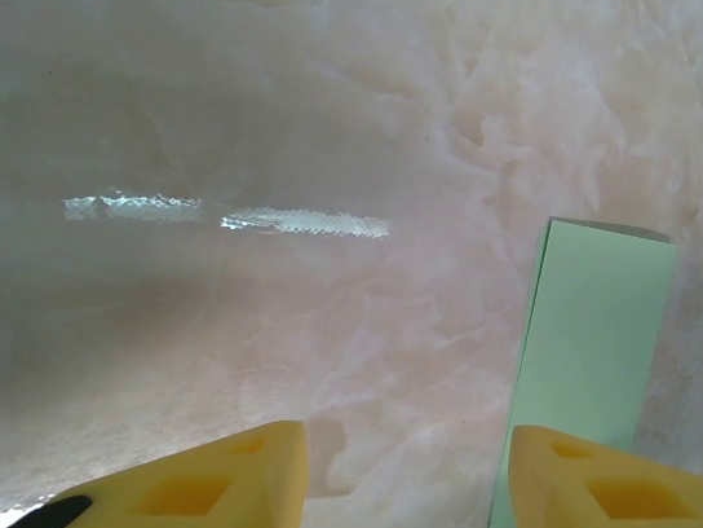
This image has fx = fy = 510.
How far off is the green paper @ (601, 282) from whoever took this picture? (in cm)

approximately 20.8 centimeters

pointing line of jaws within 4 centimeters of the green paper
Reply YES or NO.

NO

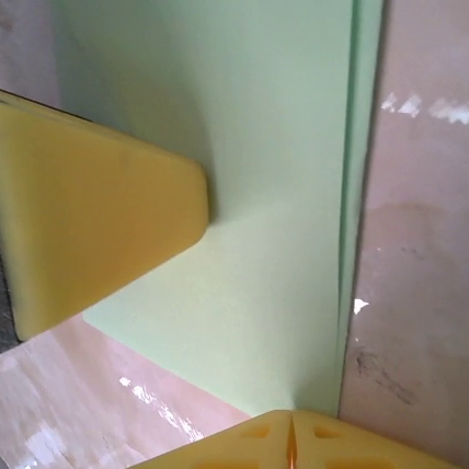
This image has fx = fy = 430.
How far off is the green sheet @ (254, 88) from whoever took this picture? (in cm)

approximately 7.6 centimeters

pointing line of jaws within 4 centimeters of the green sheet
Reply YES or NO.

NO

